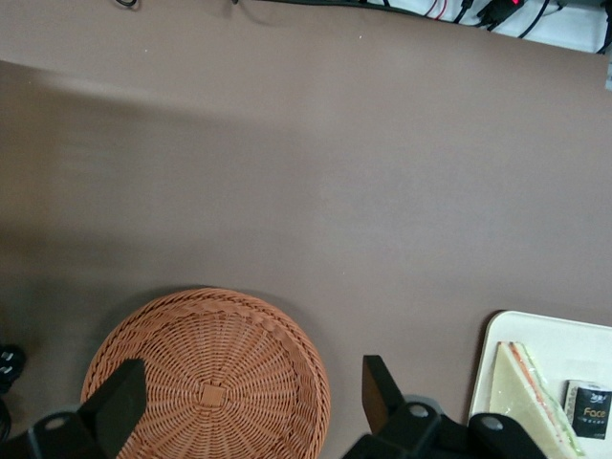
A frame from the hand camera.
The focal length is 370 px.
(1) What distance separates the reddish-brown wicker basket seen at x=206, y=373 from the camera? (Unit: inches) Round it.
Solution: 19 in
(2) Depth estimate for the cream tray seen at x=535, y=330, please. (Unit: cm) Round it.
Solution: 54 cm
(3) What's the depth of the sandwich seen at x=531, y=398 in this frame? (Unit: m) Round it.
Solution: 0.50 m
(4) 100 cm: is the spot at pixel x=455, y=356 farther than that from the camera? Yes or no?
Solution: No
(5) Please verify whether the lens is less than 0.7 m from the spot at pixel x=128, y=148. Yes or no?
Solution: Yes
